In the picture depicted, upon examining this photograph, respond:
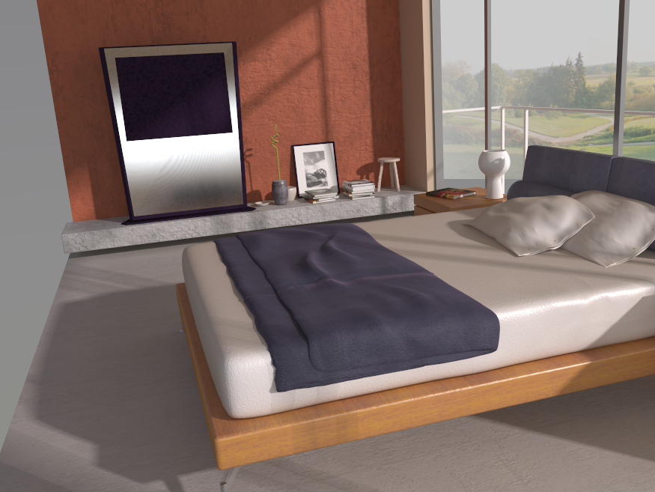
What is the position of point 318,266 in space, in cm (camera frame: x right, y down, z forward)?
(-4, 10, 314)

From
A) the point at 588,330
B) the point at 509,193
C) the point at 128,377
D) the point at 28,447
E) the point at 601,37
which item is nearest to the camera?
the point at 588,330

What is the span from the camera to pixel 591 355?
8.89 ft

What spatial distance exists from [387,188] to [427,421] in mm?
4918

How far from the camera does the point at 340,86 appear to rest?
695 centimetres

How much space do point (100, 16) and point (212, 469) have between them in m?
4.92

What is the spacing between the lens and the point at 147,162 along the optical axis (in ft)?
20.1

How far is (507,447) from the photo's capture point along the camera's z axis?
2.65m

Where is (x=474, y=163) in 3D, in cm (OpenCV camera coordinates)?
(523, -292, 2347)

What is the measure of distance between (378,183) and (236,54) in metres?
1.97

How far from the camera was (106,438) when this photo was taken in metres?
2.94

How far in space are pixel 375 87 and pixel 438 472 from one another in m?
5.21

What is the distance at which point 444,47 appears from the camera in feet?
75.1

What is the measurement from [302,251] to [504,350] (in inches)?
49.3

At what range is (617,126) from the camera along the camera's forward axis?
4.16 metres

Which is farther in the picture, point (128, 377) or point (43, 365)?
point (43, 365)

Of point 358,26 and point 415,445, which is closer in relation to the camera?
point 415,445

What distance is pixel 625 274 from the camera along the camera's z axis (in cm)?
287

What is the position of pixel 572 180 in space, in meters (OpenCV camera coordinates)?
(1.47, -0.39, 3.97)

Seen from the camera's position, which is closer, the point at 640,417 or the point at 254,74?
the point at 640,417

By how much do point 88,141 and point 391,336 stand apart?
16.0ft

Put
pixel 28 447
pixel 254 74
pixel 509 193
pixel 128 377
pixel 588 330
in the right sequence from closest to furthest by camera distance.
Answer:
pixel 588 330
pixel 28 447
pixel 128 377
pixel 509 193
pixel 254 74

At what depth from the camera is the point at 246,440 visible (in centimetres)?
231
